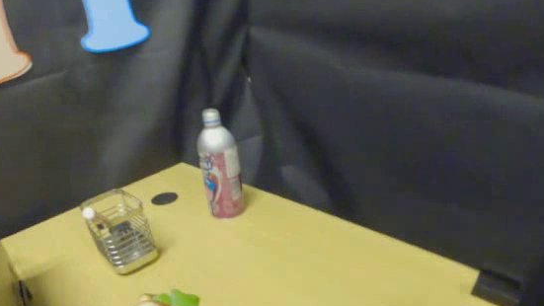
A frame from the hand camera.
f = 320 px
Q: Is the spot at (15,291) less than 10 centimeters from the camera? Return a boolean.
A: false
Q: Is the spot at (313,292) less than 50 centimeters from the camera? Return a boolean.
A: true
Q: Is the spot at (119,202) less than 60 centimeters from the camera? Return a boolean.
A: true
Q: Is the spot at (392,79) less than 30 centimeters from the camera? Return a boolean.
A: false
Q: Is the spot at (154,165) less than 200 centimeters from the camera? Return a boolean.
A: true
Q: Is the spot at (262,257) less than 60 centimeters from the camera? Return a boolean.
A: true
